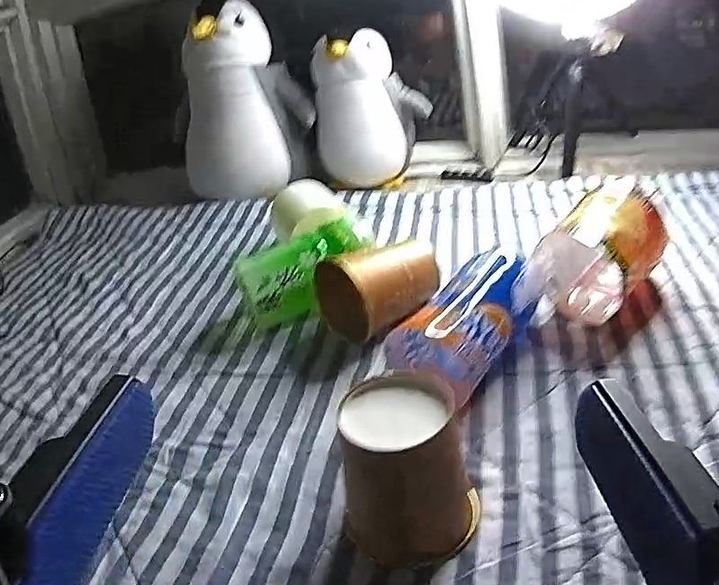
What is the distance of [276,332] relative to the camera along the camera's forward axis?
18.98 inches

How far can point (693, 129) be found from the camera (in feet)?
2.32

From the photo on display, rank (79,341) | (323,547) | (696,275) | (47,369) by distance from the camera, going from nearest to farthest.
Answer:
(323,547) < (696,275) < (47,369) < (79,341)

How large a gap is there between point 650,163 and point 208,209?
2.017 feet

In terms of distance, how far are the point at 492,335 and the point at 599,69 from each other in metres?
0.55

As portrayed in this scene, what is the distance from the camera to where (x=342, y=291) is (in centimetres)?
45.1

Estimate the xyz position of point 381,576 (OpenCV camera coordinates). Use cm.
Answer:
(1.1, 15.1, 26.8)

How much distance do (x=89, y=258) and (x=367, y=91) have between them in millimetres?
426

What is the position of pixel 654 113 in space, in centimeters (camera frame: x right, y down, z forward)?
(44.6, -25.8, 72.0)

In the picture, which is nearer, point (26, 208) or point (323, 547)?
point (323, 547)

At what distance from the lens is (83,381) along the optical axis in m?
0.45

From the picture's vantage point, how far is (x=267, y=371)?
43.5 centimetres

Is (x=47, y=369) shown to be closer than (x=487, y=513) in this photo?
No

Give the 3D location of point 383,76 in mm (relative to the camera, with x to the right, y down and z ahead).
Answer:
(31, -276, 677)

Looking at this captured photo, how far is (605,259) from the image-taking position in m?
0.37

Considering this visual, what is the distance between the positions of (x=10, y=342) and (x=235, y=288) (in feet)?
0.87

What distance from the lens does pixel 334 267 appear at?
1.450 feet

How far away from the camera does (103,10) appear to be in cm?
76.1

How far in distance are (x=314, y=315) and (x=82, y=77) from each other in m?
0.72

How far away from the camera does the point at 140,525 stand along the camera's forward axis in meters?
0.31

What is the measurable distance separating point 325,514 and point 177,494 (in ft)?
0.33

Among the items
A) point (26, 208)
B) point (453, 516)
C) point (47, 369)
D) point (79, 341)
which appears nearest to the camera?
point (453, 516)

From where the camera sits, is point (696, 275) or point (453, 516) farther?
point (696, 275)
